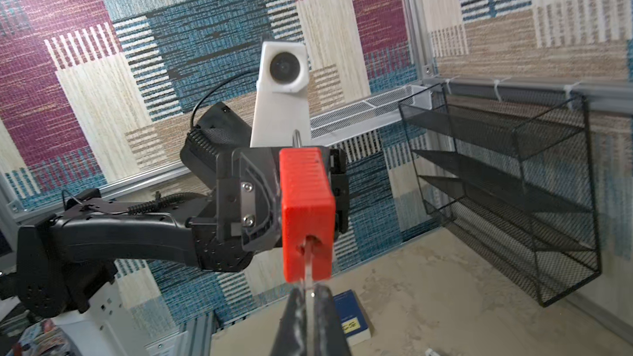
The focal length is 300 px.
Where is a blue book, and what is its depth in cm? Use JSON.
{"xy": [356, 329], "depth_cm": 61.0}
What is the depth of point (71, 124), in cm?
64.9
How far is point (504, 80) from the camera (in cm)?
55.4
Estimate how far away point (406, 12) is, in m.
0.770
